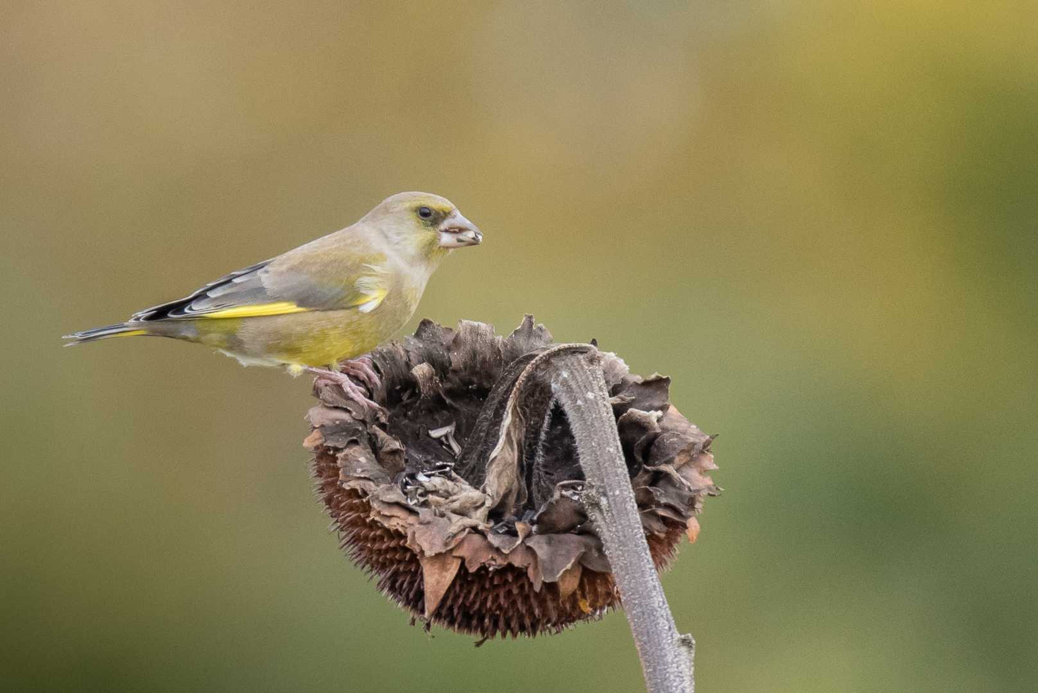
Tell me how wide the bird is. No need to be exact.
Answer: 62 mm.
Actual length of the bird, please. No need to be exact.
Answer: 157 mm.
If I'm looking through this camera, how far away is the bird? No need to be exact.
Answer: 528 mm.
